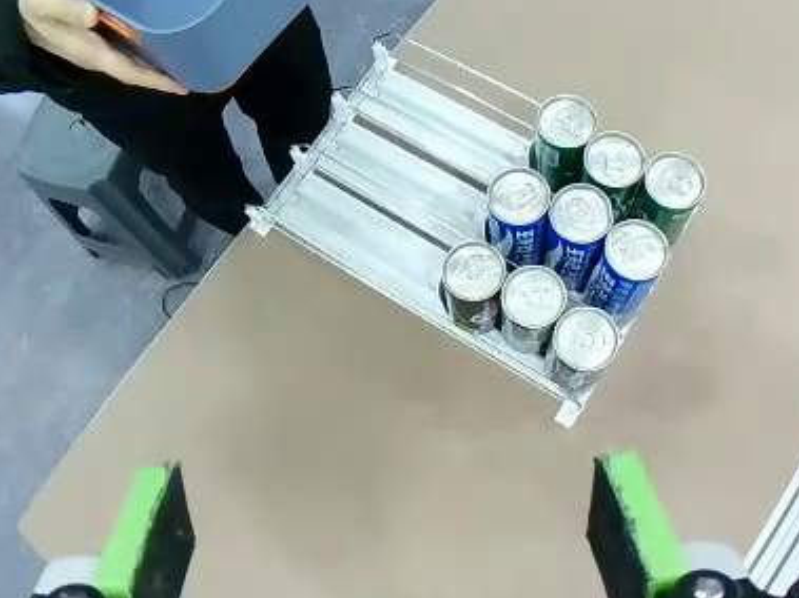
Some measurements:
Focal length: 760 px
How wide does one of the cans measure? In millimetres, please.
42

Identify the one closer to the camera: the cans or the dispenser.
cans

